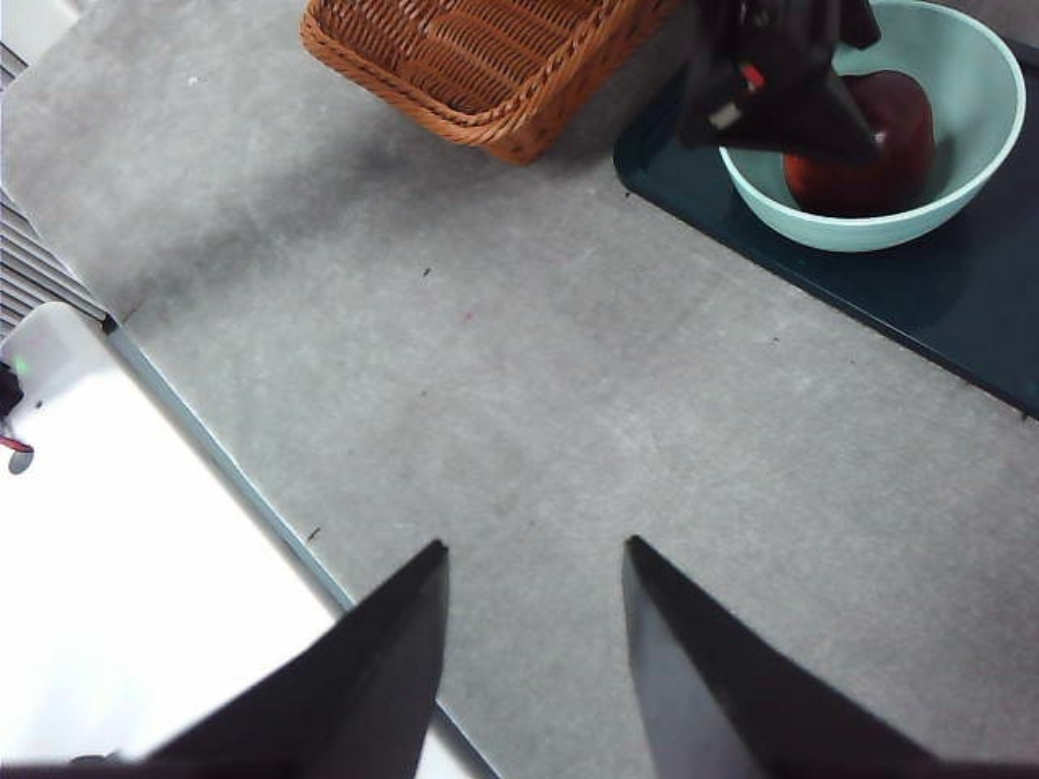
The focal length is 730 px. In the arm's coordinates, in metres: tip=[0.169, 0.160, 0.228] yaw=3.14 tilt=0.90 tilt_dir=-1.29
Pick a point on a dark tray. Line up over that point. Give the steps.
Dark tray: at (953, 292)
Where the gripper would land: (701, 685)
Error right in the image ≈ 0.127 m
Error up in the image ≈ 0.157 m
Image right, in the arm's axes = (cos(yaw), sin(yaw)) = (cos(3.14), sin(3.14)) = (-1.000, 0.002)
Image up, in the arm's axes = (-sin(yaw), cos(yaw)) = (-0.002, -1.000)
Move = error right × image right + error up × image up = 0.127 × (-1.000, 0.002) + 0.157 × (-0.002, -1.000) = (-0.127, -0.157) m
Target = tip + move = (0.169, 0.160) + (-0.127, -0.157) = (0.042, 0.003) m
Distance to move = √((-0.127)² + (-0.157)²) = 0.202 m
Lined up before moving (within 0.02 m)? 0.202 ≥ 0.02, so no
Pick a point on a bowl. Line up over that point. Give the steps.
Bowl: at (961, 64)
Where the gripper would land: (701, 685)
Error right in the image ≈ 0.145 m
Error up in the image ≈ 0.246 m
Image right, in the arm's axes = (cos(yaw), sin(yaw)) = (cos(3.14), sin(3.14)) = (-1.000, 0.002)
Image up, in the arm's axes = (-sin(yaw), cos(yaw)) = (-0.002, -1.000)
Move = error right × image right + error up × image up = 0.145 × (-1.000, 0.002) + 0.246 × (-0.002, -1.000) = (-0.145, -0.246) m
Target = tip + move = (0.169, 0.160) + (-0.145, -0.246) = (0.024, -0.086) m
Distance to move = √((-0.145)² + (-0.246)²) = 0.286 m
Lined up before moving (within 0.02 m)? 0.286 ≥ 0.02, so no
